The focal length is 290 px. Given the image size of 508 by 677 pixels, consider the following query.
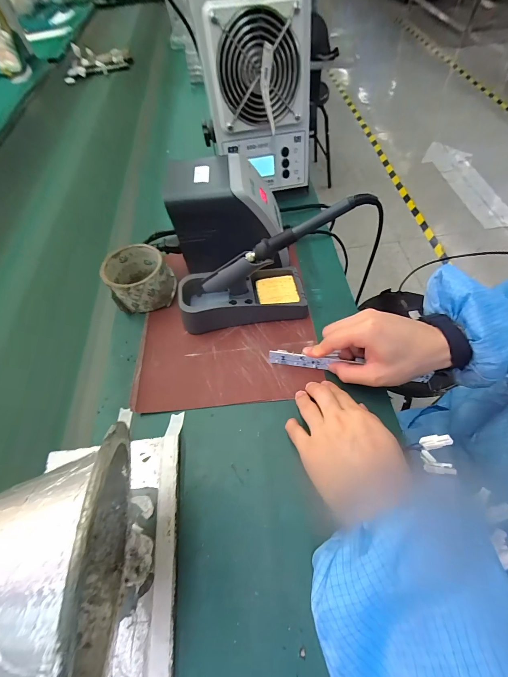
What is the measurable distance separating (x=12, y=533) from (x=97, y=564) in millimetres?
125

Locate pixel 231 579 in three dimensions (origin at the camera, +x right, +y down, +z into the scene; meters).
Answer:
(-0.019, 0.218, 0.239)

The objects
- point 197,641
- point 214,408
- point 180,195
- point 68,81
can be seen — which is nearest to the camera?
point 197,641

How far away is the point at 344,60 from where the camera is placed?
1.520 metres

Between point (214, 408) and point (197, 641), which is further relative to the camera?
point (214, 408)

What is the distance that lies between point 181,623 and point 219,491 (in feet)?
0.345

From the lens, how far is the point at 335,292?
435 mm

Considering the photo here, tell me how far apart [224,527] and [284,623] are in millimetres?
91

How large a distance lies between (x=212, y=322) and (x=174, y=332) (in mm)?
59

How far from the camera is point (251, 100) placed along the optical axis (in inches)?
18.44

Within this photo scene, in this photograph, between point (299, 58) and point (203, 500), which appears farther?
point (299, 58)

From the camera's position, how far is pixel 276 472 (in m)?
0.290

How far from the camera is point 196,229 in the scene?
0.413m

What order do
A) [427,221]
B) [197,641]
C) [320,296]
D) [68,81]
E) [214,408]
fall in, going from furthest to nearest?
1. [427,221]
2. [68,81]
3. [320,296]
4. [214,408]
5. [197,641]

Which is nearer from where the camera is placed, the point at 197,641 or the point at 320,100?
the point at 197,641

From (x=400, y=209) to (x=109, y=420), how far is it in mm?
1945

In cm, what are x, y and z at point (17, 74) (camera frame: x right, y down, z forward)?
(-86.3, -95.8, 127.9)

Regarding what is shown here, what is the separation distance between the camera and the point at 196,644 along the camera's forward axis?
8.46 inches

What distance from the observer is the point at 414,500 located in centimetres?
18.4

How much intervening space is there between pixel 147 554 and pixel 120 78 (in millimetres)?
1422

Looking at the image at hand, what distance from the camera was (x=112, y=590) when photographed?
21.9 centimetres

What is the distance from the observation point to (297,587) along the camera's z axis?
22.8 cm

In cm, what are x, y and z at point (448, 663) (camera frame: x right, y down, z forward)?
(10.7, 18.0, 13.1)
